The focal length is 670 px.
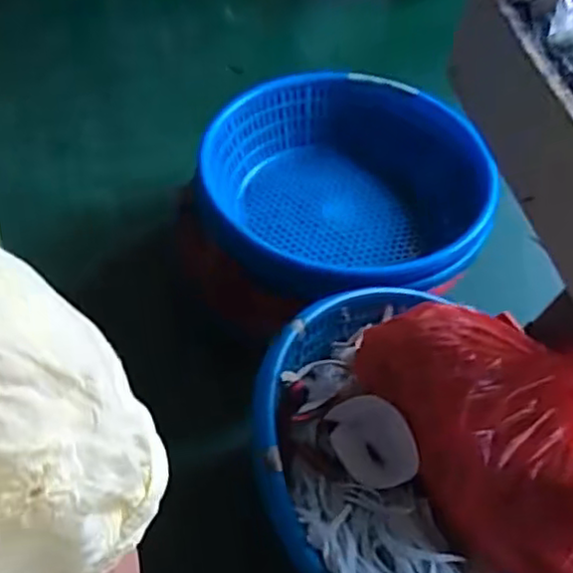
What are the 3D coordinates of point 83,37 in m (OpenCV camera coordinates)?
(-0.642, -0.765, 2.176)

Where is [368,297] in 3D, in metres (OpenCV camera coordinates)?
(0.124, 0.023, 1.072)

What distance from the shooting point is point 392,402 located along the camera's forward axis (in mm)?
860

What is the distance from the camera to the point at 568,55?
0.761 meters

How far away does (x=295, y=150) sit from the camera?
1522 millimetres

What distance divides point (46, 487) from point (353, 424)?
80.3 cm

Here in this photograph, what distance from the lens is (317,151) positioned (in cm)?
153.7

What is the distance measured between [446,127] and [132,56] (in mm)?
1058

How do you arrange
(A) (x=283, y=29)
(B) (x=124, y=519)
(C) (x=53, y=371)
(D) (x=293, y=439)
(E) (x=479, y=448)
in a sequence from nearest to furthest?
(C) (x=53, y=371) → (B) (x=124, y=519) → (E) (x=479, y=448) → (D) (x=293, y=439) → (A) (x=283, y=29)

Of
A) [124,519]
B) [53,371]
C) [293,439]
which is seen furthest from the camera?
[293,439]

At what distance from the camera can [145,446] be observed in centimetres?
23.5

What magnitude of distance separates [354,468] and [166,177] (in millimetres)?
837

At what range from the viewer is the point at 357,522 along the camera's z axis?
869 mm

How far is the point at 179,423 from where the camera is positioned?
130.4 cm

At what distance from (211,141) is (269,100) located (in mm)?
163

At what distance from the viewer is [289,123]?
150.0cm

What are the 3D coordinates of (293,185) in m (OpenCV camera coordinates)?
(0.010, -0.210, 1.518)

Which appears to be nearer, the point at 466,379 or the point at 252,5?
the point at 466,379

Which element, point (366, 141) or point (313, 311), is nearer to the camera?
point (313, 311)

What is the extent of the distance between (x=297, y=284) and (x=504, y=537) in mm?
556

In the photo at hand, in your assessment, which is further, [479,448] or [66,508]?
[479,448]

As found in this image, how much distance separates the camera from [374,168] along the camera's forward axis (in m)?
1.559

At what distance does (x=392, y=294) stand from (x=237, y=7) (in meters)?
1.318
